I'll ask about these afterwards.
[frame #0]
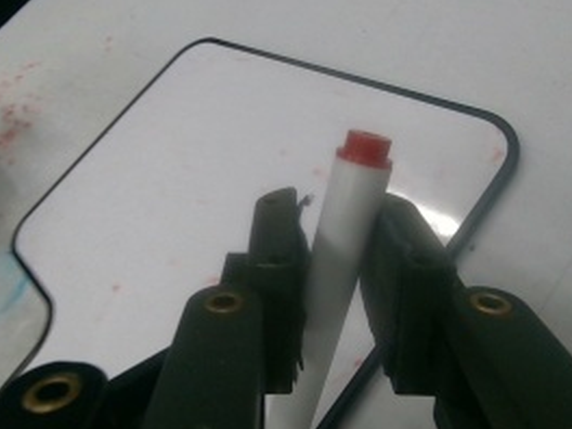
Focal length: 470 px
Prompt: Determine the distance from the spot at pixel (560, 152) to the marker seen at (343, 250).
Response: 10.2 cm

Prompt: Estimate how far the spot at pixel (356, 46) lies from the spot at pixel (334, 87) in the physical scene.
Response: 3.0 cm

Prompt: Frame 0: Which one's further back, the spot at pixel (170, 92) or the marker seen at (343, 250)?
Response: The spot at pixel (170, 92)

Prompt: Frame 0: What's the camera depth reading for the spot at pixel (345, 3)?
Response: 24.2 cm

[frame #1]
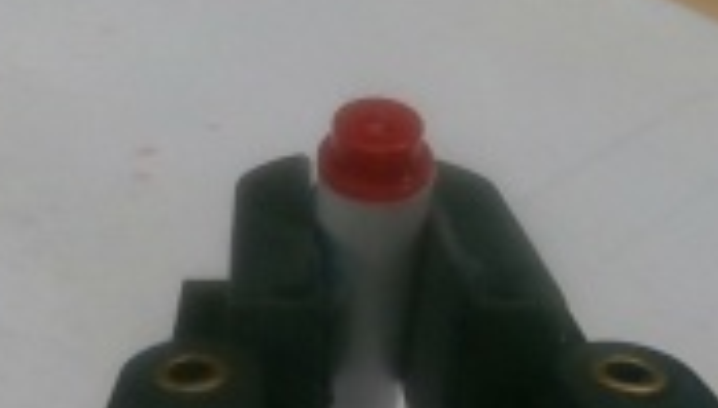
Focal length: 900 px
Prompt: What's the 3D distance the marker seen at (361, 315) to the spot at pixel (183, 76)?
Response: 22.3 cm

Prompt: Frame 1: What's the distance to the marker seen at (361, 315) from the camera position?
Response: 9.2 cm

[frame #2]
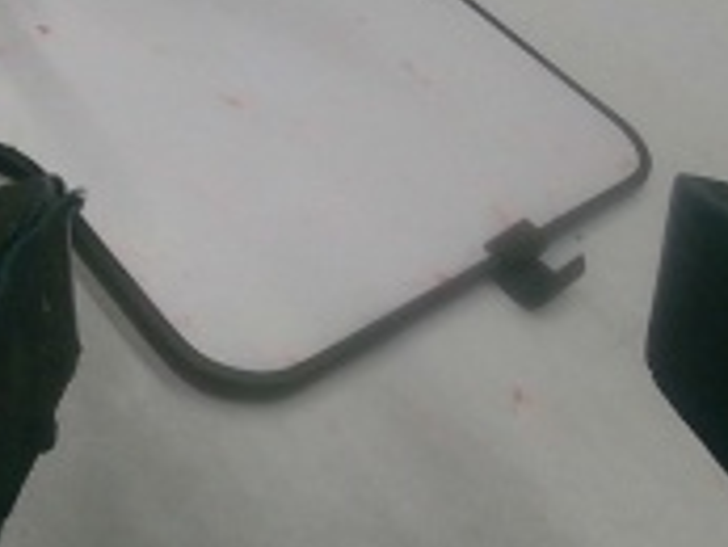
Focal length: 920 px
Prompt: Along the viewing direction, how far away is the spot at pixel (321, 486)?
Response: 16.2 cm

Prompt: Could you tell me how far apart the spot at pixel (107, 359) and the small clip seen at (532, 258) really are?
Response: 9.8 cm

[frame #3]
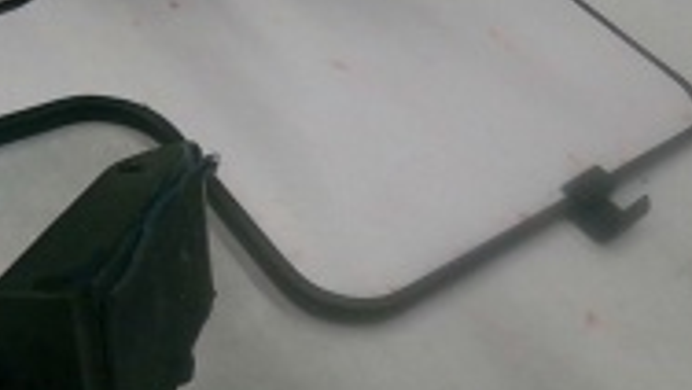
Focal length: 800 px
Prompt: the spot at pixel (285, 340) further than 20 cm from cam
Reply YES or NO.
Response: NO

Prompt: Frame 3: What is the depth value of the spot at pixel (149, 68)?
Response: 20.4 cm

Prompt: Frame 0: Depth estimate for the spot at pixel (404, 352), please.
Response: 7.7 cm

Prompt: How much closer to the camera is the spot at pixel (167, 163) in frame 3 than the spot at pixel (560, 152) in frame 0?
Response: 5.8 cm

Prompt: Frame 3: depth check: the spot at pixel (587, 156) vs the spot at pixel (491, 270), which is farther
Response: The spot at pixel (587, 156)

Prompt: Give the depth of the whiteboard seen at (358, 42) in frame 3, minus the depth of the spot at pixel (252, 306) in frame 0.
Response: 16.1 cm

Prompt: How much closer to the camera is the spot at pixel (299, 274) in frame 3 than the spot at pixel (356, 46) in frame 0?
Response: 5.3 cm

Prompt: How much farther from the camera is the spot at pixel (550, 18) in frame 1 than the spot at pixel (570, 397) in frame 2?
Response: 15.9 cm

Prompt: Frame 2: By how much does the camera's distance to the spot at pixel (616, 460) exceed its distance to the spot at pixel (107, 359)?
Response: 2.5 cm

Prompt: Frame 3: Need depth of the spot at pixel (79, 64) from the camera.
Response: 19.9 cm

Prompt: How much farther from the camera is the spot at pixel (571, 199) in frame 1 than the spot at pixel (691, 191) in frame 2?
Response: 17.7 cm

